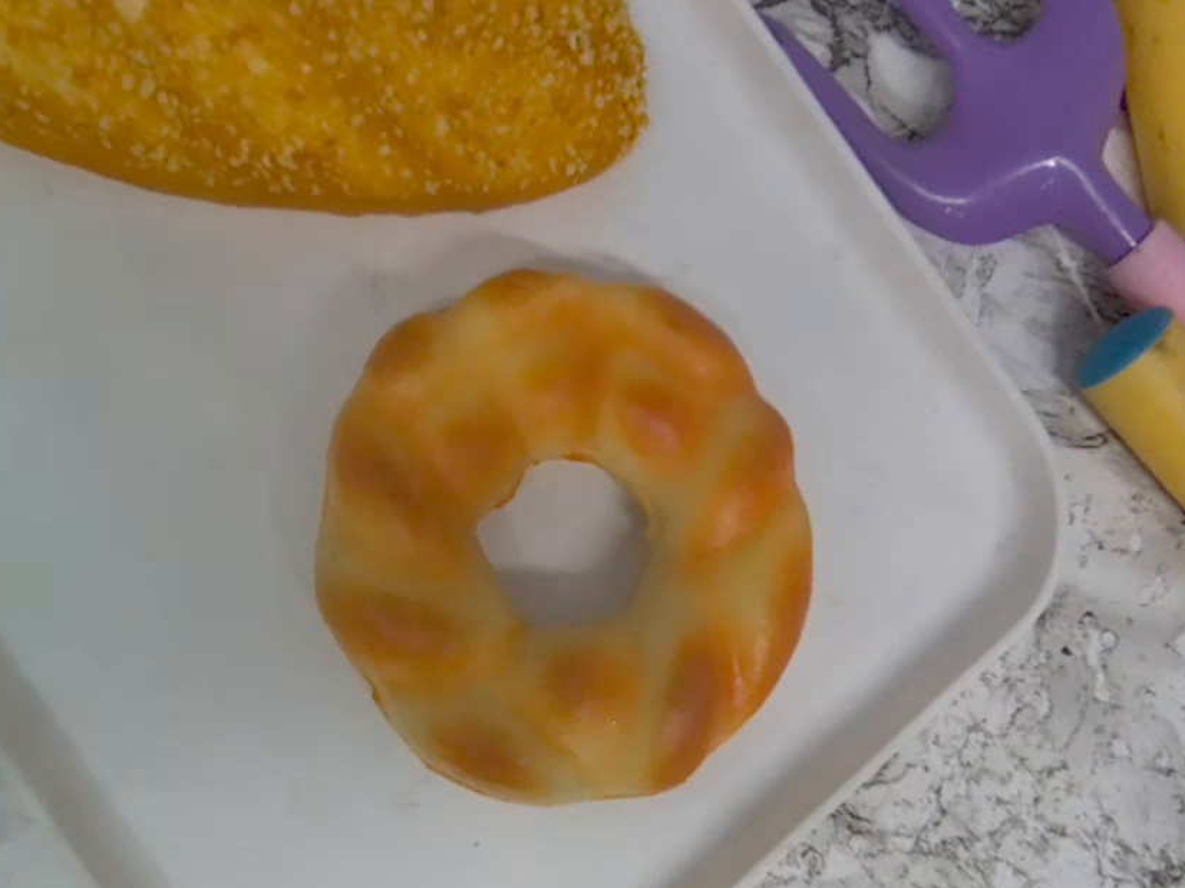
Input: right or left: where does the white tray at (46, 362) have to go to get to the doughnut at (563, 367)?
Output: right
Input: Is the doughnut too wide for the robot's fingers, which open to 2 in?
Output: Yes.
